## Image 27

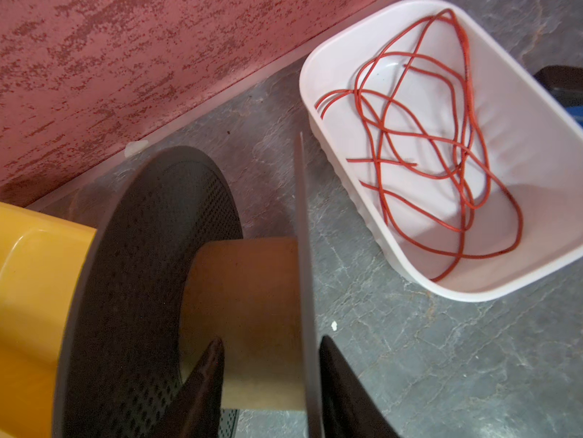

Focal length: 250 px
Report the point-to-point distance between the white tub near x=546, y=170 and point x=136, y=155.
Approximately 42.4 centimetres.
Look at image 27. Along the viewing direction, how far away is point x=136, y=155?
Approximately 30.2 centimetres.
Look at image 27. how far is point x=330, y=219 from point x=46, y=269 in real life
Approximately 34.0 centimetres.
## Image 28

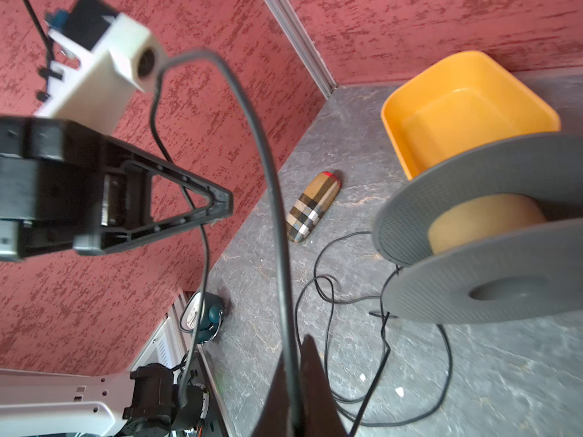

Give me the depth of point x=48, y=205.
Approximately 12.4 centimetres.
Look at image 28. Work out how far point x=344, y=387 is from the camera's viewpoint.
Approximately 34.3 centimetres.
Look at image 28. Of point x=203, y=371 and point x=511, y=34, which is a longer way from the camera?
Point x=203, y=371.
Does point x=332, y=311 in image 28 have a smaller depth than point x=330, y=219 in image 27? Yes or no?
No.
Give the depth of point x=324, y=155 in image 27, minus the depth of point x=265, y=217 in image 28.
-34.9 centimetres.
